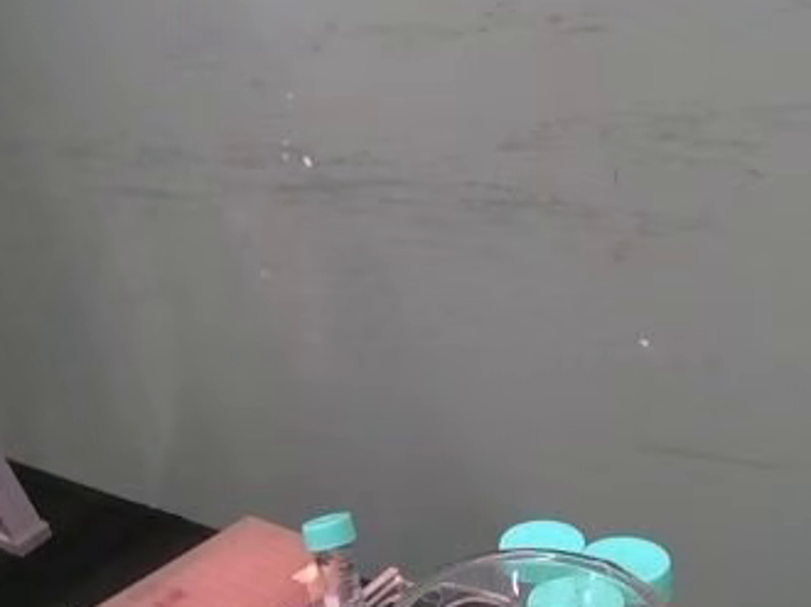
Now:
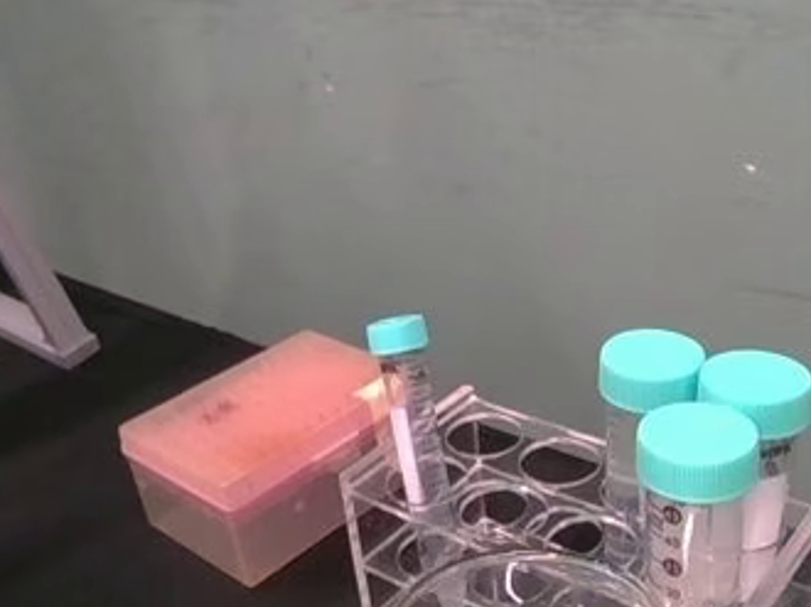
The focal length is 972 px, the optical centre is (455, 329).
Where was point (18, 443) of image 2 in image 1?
out of view
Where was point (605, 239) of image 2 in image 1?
[522, 407]
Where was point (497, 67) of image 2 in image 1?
[417, 256]
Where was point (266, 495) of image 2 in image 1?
out of view
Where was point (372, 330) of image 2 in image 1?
[307, 528]
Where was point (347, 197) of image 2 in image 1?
[283, 372]
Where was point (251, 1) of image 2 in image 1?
[191, 196]
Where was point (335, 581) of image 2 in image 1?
out of view
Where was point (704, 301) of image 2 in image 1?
[613, 461]
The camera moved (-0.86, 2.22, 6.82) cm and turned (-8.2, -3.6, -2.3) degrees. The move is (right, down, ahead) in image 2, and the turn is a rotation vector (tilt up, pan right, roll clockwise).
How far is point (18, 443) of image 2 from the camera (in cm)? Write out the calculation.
In image 1: out of view, so can't triangulate
Estimated depth ≈ 53.6 cm
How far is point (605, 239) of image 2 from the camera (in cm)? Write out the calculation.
In image 1: (522, 407)
Lens distortion: small
Corrected for the turn = (522, 407) rotated by (8.2, 3.6, 2.3) degrees = (583, 272)
Parallax in y = 272 - 239 = 33 px
Pixels from centre = 272 - 329 = -57 px
Depth = (focal length × move down - pixels from centre × move ahead) / parallax = (972 × 2.22 - (-57) × 6.82) / 33 = (2157.84 - (-388.74)) / 33 = 2546.58 / 33 = 77.2 cm
